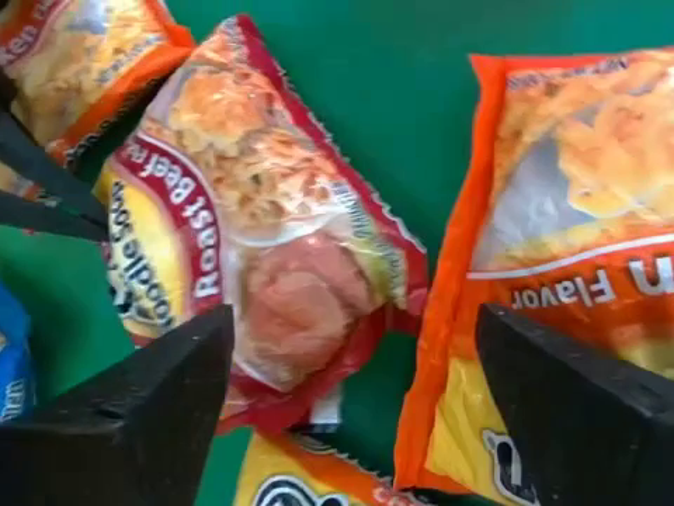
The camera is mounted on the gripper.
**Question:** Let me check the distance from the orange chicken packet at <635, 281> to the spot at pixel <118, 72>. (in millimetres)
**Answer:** about 192 mm

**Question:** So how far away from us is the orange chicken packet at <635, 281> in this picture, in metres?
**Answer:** about 0.084 m

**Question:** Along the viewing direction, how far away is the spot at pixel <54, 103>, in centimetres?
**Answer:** about 19.0 cm

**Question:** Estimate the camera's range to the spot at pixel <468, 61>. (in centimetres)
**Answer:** about 14.4 cm

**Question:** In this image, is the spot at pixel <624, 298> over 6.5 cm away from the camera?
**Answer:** yes

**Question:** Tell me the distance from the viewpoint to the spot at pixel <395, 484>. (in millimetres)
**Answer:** about 126 mm

